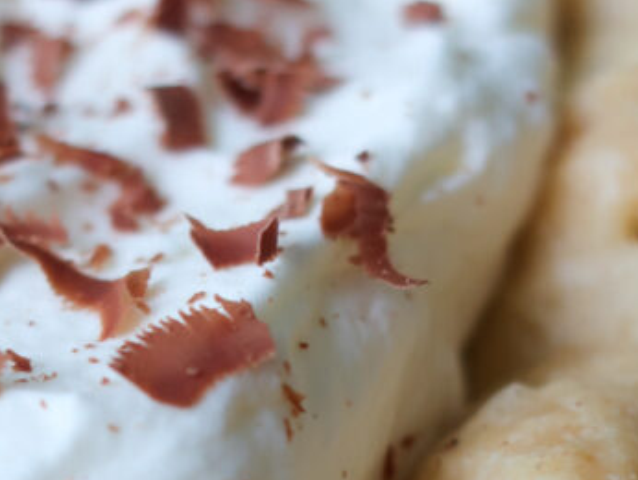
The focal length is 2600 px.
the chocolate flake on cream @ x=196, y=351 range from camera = 23 centimeters.
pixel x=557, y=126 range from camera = 29 centimeters.
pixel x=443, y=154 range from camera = 27 centimeters.
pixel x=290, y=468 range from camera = 23 centimeters.
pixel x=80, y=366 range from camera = 23 centimeters.
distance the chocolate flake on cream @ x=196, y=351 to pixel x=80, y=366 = 1 centimeter.
